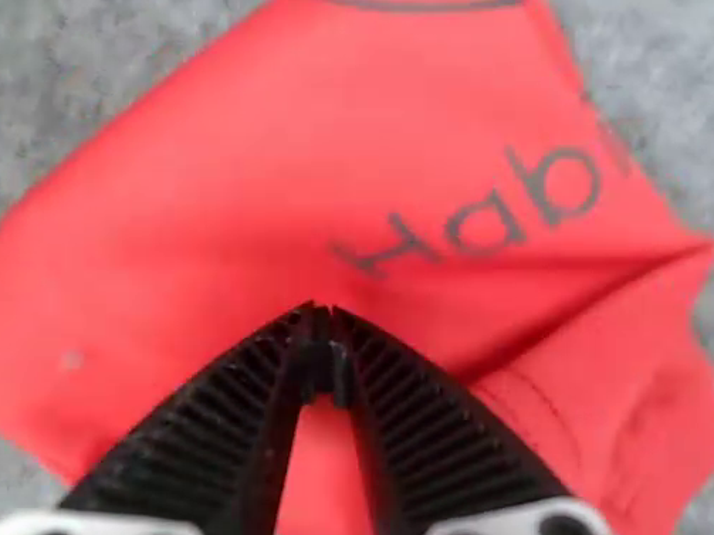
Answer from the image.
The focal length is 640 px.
Q1. Now determine: the red shirt at (209, 190) or the spot at (655, 432), which is farther from the camera?
A1. The spot at (655, 432)

Q2. Now determine: the spot at (383, 21) or the spot at (676, 433), which is farther from the camera?
A2. The spot at (676, 433)

Q3. Now determine: the spot at (676, 459) or the spot at (70, 30), which is farther from the camera?
A3. The spot at (676, 459)

Q4. what depth is the spot at (523, 251) at
I need it in cm.
A4. 13.6 cm

Q5. Give me the depth of the spot at (224, 311). I need it in cm.
A5. 14.3 cm

Q6. Between the spot at (383, 21) and the red shirt at (209, 190), what's the distance? I need it in cm.
A6. 4.7 cm

